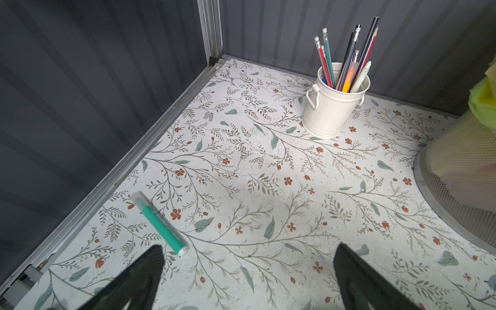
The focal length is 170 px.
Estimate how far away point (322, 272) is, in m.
0.26
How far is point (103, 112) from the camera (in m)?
0.33
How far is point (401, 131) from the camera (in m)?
0.41
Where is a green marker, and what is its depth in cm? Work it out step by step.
Position in the image: (166, 230)
Edge pixels: (134, 192), (185, 253)
Size in pixels = √((185 − 134)² + (253 − 192)²) = 80 px
True size ≈ 13.5 cm
Depth = focal length × true size ÷ size in pixels = 170 × 13.5 ÷ 80 = 28.7 cm
